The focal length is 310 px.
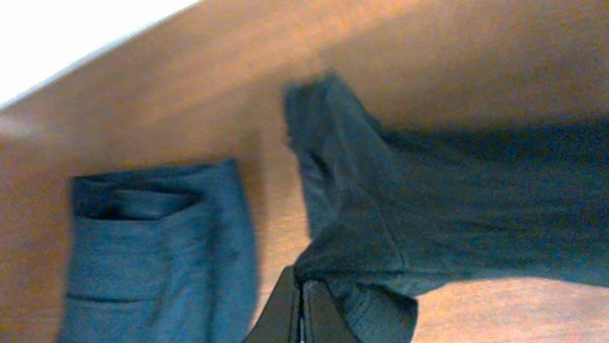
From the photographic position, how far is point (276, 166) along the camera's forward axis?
35.9 cm

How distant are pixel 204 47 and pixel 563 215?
17.07 inches

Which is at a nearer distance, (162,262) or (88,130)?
(162,262)

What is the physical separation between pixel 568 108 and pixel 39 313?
713 millimetres

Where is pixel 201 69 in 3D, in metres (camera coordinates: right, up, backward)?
(-0.138, 0.136, -0.408)

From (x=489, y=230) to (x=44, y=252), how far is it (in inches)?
23.66

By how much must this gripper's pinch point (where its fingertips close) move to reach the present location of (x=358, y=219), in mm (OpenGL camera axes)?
(52, -12, -204)

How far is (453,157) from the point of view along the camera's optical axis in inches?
11.55

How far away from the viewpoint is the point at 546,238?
258 mm

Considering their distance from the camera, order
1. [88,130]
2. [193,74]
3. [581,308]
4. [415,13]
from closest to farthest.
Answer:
1. [581,308]
2. [415,13]
3. [193,74]
4. [88,130]

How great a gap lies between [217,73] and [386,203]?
10.57 inches

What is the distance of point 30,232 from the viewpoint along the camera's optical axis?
1.583 feet

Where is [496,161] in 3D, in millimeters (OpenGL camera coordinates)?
(174, 10, -281)

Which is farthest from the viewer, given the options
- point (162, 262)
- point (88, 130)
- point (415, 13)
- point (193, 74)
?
point (88, 130)

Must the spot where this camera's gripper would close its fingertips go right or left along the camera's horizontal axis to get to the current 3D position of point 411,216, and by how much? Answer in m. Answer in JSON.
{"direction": "right", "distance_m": 0.099}

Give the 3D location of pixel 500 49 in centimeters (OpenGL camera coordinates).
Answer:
(18.8, 11.9, -29.6)

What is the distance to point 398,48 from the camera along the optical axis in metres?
0.327

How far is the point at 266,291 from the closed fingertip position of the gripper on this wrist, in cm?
27.5

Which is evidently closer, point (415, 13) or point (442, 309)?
point (442, 309)

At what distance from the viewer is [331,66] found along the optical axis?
1.146 feet

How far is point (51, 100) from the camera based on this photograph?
499 millimetres

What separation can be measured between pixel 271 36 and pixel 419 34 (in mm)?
172

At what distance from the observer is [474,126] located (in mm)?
297

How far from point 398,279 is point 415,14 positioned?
270mm

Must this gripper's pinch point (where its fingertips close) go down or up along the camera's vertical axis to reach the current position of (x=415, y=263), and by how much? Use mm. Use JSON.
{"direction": "down", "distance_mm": 49}

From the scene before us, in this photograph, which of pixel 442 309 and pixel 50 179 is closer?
pixel 442 309

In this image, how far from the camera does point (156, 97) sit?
427 millimetres
